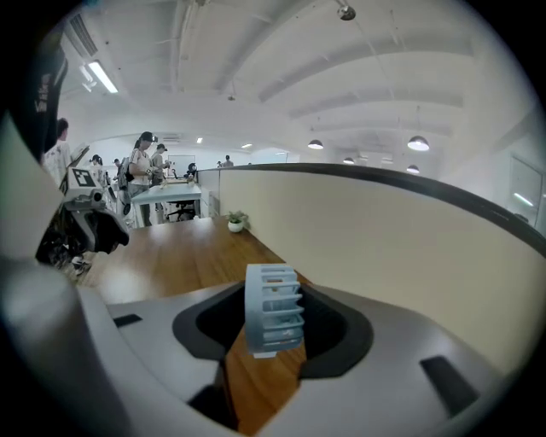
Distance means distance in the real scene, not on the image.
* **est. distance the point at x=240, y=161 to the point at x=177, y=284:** 5677 millimeters
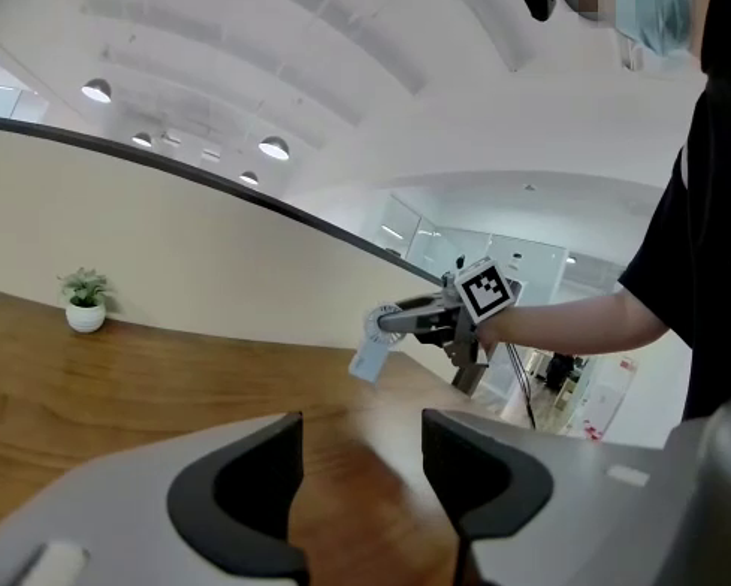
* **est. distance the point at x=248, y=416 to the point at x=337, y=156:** 4559 millimeters
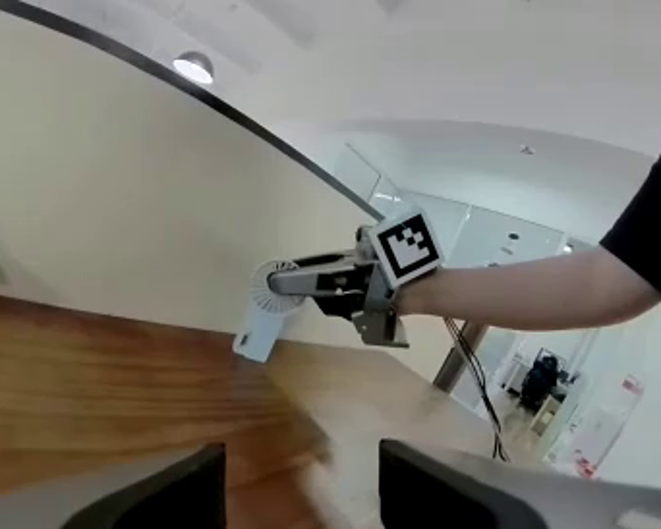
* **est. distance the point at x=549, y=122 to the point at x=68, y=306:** 2262 millimeters
